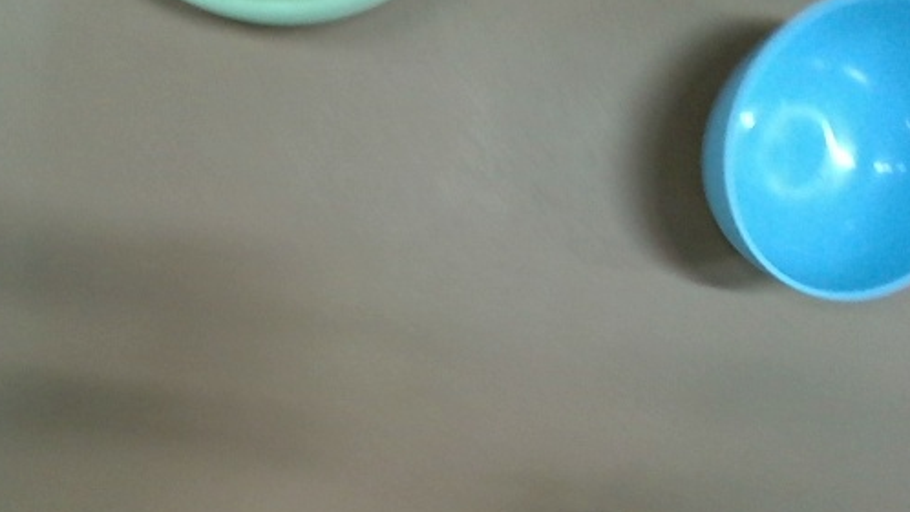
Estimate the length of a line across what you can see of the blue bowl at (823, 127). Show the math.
Real size ≈ 13.1 cm
Opposite edges: (821, 0), (821, 297)
Size in pixels = 297 − 0 = 297 px
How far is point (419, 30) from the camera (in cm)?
33.3
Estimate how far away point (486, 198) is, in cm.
35.3
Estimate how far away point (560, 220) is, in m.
0.359
